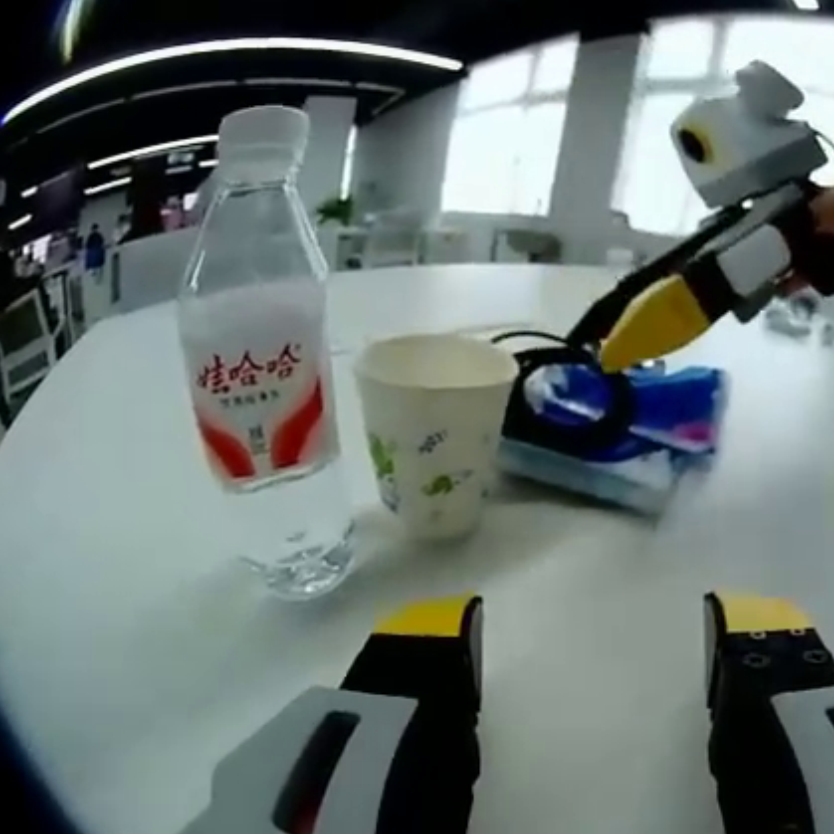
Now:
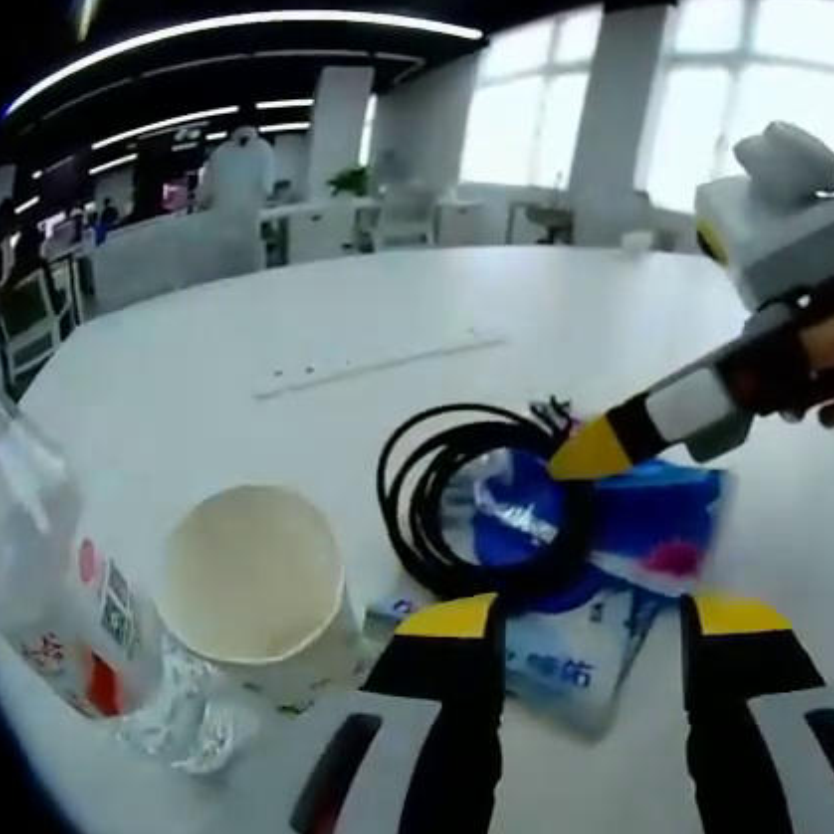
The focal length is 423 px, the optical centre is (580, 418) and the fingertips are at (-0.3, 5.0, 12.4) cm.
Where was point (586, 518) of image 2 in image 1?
[625, 404]
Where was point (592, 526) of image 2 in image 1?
[631, 407]
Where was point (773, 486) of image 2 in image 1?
[759, 415]
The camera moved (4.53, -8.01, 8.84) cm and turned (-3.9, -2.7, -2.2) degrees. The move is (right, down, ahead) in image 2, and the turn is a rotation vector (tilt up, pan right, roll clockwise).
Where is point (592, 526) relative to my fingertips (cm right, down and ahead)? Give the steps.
Match in image 1: (631, 407)
Lens distortion: small
With the camera's turn undone = (631, 407) rotated by (3.9, 2.7, 2.2) degrees = (653, 380)
Parallax in y = 380 - 526 = -146 px
Pixels from centre = 380 - 418 = -38 px
Depth = (focal length · move down - pixels from centre · move ahead) / parallax = (423 · (-8.01) - (-38) · 8.84) / (-146) = (-3388.23 - (-335.92)) / (-146) = -3052.31 / (-146) = 20.9 cm
Right of the camera ≈ 0.6 cm
Down from the camera ≈ 5.5 cm
Offset = (right, down, depth) - fingertips = (0.6, 5.5, 20.9) - (-0.3, 5.0, 12.4) = (0.9, 0.5, 8.5) cm
Is that point where the fingertips would close? no
